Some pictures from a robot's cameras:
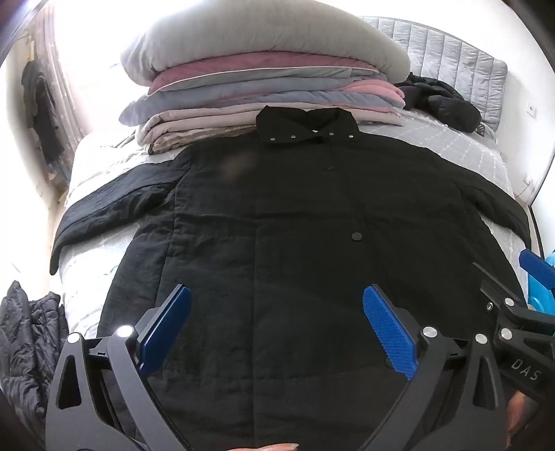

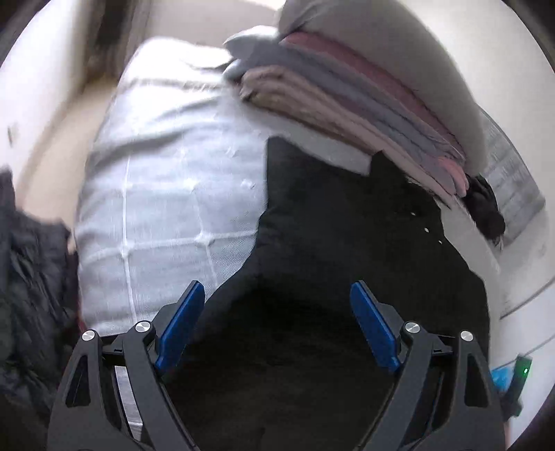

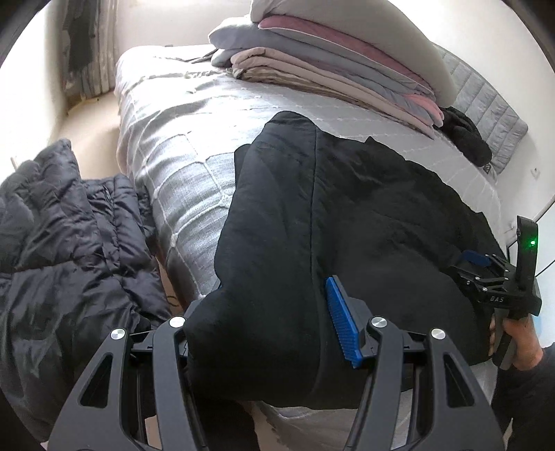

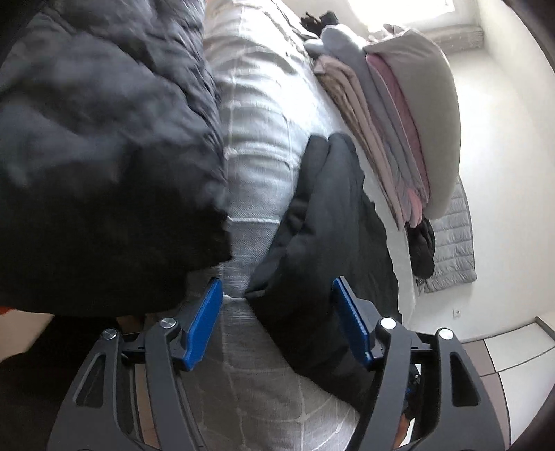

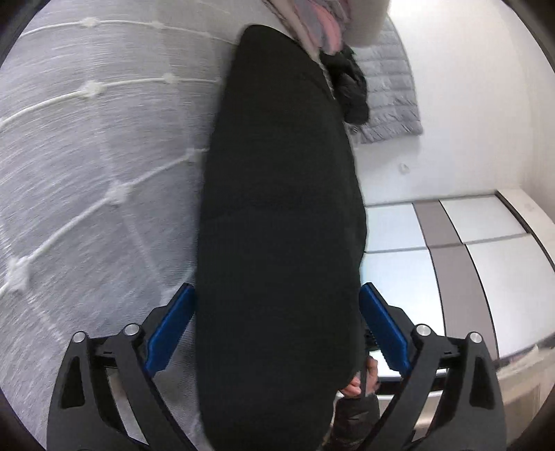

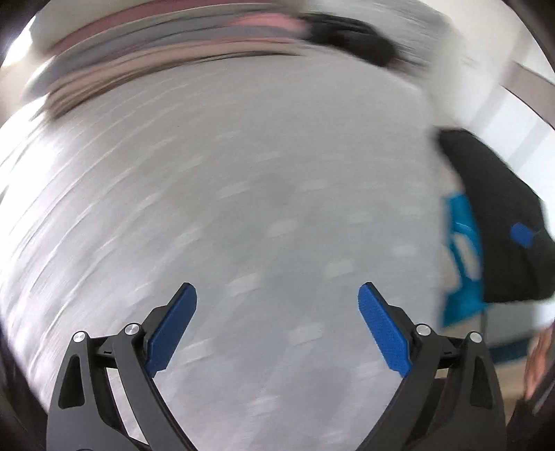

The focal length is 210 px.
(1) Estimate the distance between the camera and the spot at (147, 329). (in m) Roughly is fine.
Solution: About 0.07 meters.
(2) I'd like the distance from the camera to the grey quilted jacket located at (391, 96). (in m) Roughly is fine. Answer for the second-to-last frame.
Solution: About 1.35 meters.
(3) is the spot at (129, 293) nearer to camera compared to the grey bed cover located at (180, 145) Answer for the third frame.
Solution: Yes.
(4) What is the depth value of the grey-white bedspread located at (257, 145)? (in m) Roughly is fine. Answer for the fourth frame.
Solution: About 0.21 meters.
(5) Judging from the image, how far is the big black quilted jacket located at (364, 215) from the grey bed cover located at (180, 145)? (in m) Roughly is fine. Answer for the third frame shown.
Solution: About 0.24 meters.
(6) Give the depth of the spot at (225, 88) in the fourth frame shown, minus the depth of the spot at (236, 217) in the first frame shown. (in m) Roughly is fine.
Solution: -0.07 meters.
